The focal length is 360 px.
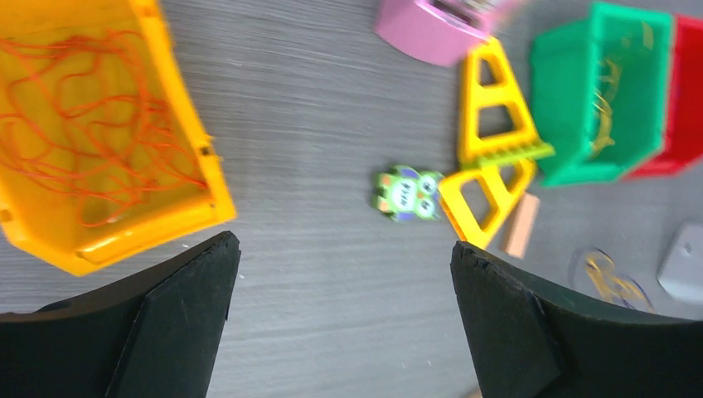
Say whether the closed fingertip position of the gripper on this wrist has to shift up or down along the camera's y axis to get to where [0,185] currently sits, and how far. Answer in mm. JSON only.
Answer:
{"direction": "up", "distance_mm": 27}

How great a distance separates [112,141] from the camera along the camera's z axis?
27.7 cm

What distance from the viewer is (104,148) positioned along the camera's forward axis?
10.86 inches

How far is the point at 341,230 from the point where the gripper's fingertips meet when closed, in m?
0.21

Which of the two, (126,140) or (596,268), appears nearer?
(126,140)

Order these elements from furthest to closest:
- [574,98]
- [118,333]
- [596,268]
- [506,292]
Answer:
[596,268], [574,98], [506,292], [118,333]

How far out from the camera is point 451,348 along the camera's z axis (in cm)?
42.6

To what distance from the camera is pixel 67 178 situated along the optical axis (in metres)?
0.27

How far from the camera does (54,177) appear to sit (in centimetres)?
25.4

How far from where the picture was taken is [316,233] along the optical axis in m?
0.35

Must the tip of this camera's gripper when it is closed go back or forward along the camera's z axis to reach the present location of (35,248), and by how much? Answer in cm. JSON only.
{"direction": "forward", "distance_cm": 6.4}

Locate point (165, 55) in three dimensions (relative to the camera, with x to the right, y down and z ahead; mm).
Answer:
(-114, -88, 218)

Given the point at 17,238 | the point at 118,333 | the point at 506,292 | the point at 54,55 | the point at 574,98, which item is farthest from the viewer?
the point at 574,98

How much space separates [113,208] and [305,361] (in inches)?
8.88

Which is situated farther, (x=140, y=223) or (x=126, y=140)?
(x=126, y=140)

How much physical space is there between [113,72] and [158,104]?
1.48 inches

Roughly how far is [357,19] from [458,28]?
95mm

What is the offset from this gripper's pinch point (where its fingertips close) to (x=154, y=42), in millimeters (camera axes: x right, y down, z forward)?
(-116, -113, 65)

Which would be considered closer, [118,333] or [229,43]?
[118,333]

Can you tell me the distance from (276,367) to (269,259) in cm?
11.0

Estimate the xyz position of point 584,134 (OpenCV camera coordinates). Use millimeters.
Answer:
(231, -64, 351)

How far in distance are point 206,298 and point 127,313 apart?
1.64 inches

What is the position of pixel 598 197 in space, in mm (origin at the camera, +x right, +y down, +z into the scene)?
(337, -3, 485)

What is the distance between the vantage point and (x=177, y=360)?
3.76 inches

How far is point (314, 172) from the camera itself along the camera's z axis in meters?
0.34

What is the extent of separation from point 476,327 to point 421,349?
12.67 inches

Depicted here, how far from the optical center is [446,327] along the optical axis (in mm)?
419
